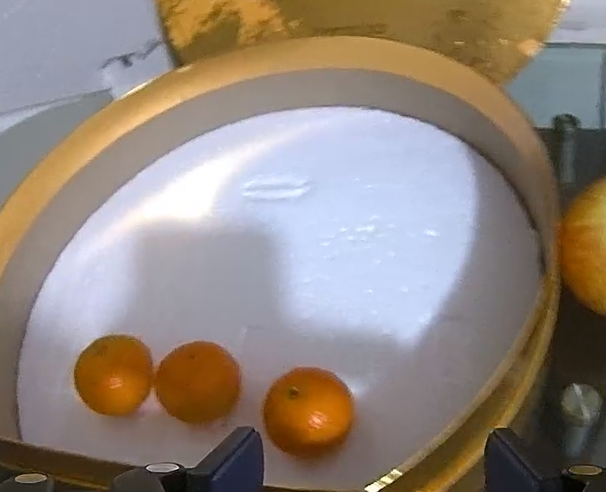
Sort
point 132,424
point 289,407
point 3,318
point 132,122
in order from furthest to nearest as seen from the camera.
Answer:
1. point 132,122
2. point 3,318
3. point 132,424
4. point 289,407

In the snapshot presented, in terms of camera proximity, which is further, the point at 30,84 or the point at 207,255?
the point at 30,84

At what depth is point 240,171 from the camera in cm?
45.7

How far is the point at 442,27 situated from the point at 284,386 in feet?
0.995

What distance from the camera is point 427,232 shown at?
14.51 inches

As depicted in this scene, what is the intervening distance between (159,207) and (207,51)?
0.152 metres

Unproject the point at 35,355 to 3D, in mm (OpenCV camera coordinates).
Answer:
(-192, 73, 398)

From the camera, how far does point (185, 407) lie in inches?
11.93

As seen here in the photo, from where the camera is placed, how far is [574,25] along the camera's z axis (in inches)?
21.43

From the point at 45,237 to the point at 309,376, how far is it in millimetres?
272

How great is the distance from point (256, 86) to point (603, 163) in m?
0.282

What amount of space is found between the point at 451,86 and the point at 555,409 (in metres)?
0.218

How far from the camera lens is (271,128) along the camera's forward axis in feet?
1.579

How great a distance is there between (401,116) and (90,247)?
0.257 m

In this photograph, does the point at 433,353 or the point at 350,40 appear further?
the point at 350,40

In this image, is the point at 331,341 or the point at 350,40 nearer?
the point at 331,341

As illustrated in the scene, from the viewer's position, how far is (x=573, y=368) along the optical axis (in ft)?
1.040

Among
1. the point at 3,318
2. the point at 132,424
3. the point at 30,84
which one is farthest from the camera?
the point at 30,84

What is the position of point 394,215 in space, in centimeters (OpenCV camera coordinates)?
(5.8, -2.0, 38.5)

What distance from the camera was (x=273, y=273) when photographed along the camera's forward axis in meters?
0.381

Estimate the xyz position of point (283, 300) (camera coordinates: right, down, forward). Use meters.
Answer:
(-0.012, 0.032, 0.365)

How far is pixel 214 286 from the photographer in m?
0.388

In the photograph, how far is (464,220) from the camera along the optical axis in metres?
0.365
